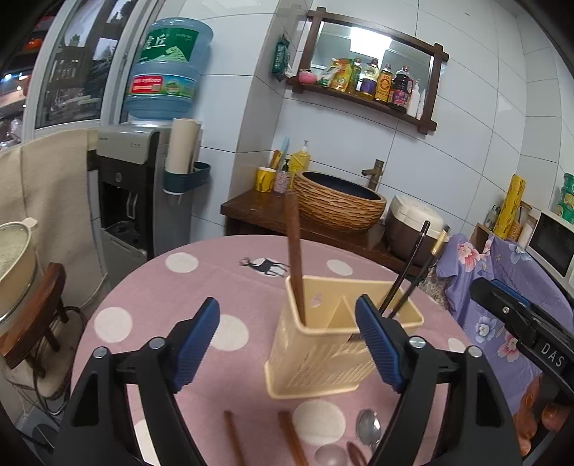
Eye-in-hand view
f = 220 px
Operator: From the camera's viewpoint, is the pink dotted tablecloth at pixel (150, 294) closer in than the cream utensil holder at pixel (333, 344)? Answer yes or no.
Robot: no
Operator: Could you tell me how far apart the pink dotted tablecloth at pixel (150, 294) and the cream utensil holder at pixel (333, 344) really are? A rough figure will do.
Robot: roughly 31 cm
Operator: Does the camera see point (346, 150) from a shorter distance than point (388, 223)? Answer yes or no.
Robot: no
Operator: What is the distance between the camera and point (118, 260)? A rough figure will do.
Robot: It's about 70 cm away.
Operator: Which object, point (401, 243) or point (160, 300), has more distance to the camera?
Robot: Looks like point (401, 243).
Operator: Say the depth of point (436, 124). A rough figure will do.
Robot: Its depth is about 80 cm.
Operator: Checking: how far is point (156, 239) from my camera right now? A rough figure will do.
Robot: Roughly 68 cm.
